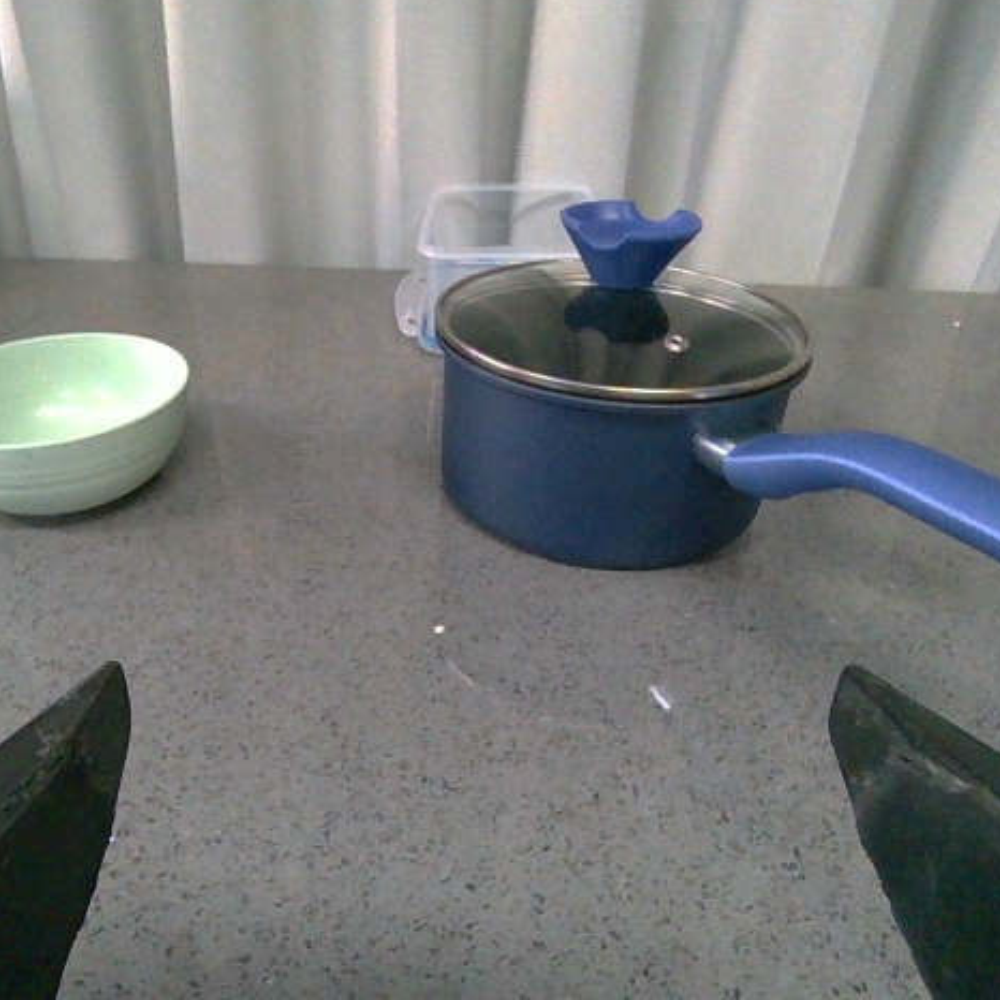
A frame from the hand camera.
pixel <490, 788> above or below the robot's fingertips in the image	below
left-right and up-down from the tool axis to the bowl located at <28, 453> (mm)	left by 163 and down by 96
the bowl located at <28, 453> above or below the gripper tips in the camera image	above
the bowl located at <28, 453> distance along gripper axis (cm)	24
